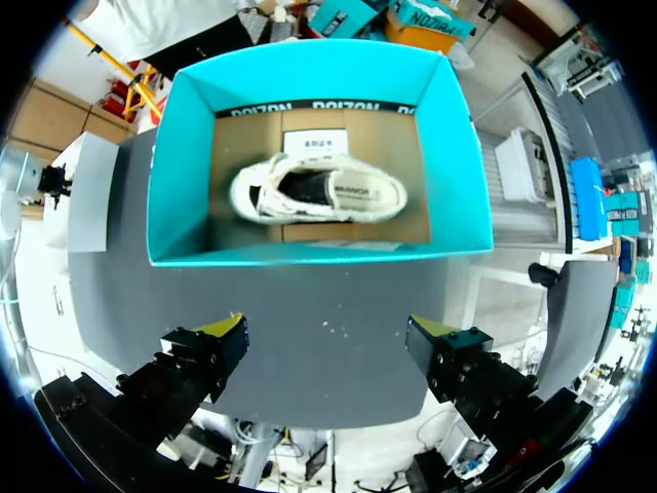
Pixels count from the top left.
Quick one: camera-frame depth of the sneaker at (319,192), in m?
~0.262 meters
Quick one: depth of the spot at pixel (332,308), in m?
~0.349 meters
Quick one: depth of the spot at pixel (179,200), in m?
~0.252 meters
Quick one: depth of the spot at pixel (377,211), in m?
~0.312 meters
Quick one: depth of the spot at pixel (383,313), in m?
~0.350 meters
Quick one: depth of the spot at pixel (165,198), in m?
~0.221 meters
